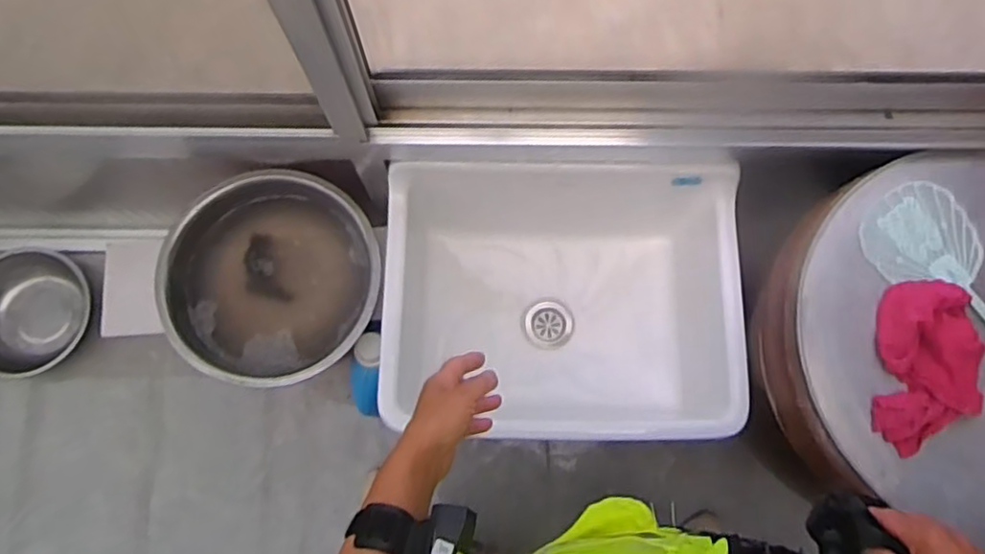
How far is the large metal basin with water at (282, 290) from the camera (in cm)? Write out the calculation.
Edge pixels: (154, 277), (382, 277)
Real span ~ 35.6 cm
Span in the image = 382 - 154 = 228 px
Focal length ~ 660 px
Depth = focal length * real span / span in the image = 660 * 35.6 / 228 = 103.1 cm
